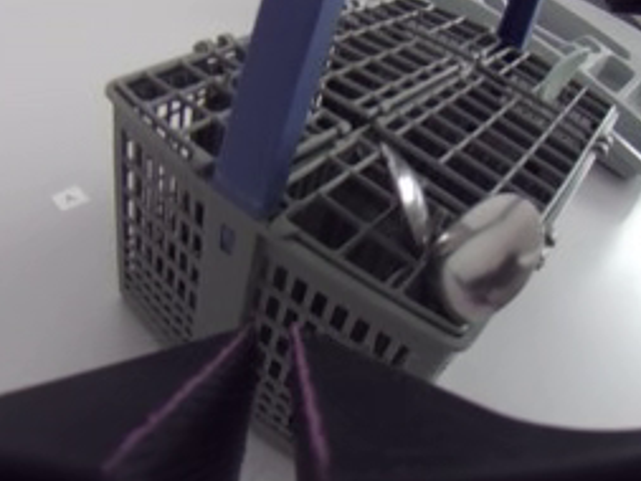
(1) Give the depth of point (528, 163) relative to the camera. In millimeters, please.
Solution: The depth is 214 mm.
(2) farther from camera: point (39, 117) or point (145, 158)?
Solution: That would be point (39, 117).
(3) Need to know the nearer one: point (100, 148) or point (145, 122).
Solution: The nearer one is point (145, 122).
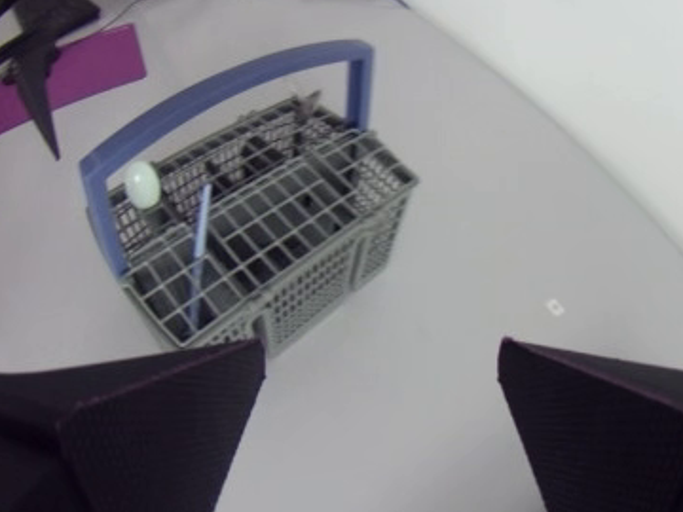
(4) Give the depth of point (520, 101) relative to the camera. In millimeters, please.
Solution: The depth is 640 mm.
(5) farther from camera: point (397, 342) or point (640, 215)?
Solution: That would be point (640, 215).
(6) Need to know the nearer one: point (317, 433) or point (458, 342).
Solution: The nearer one is point (317, 433).
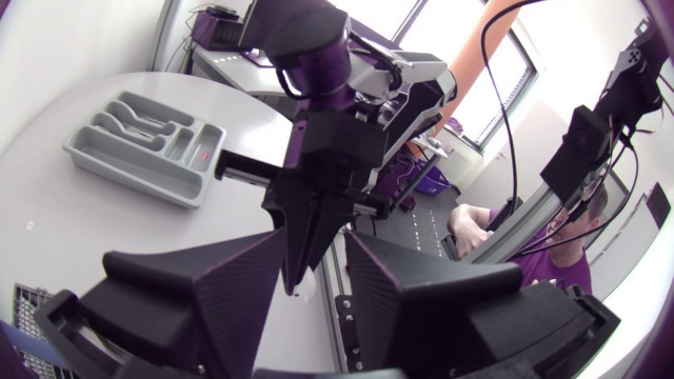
(7) Give the depth of point (451, 110) relative to the camera. In millimeters, please.
Solution: The depth is 2108 mm.
(8) farther from camera: point (243, 30) or point (473, 196)?
Solution: That would be point (473, 196).
(9) Need to know the nearer one: point (447, 183) or point (174, 155).
Solution: The nearer one is point (174, 155).
